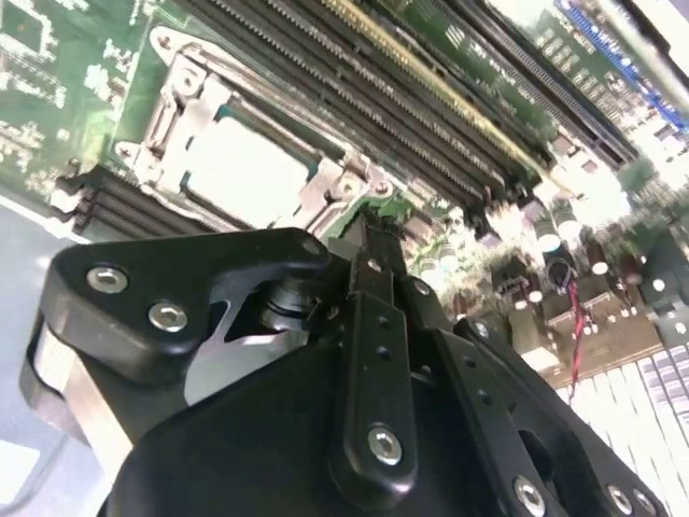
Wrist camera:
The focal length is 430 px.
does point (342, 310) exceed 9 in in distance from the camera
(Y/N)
N

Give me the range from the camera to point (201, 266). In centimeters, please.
8.4 cm

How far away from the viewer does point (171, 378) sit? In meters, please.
0.070 m

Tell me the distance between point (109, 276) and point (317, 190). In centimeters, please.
10.9 cm

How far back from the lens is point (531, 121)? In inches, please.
5.7 in

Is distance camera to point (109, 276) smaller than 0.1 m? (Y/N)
Y

